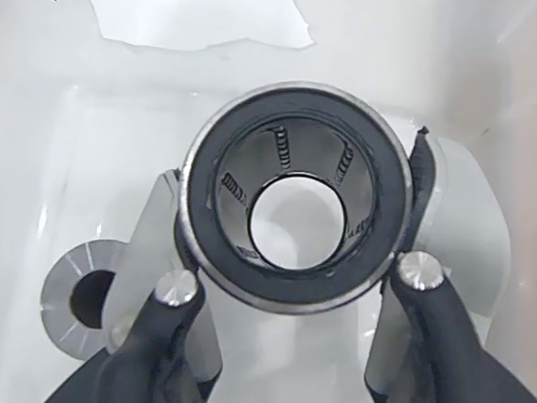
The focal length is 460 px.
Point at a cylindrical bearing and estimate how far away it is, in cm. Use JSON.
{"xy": [299, 285], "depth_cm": 9.7}
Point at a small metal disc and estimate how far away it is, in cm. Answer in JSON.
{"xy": [61, 270], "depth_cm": 14.6}
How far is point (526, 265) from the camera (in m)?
0.126
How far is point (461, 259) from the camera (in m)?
0.097
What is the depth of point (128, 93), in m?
0.214
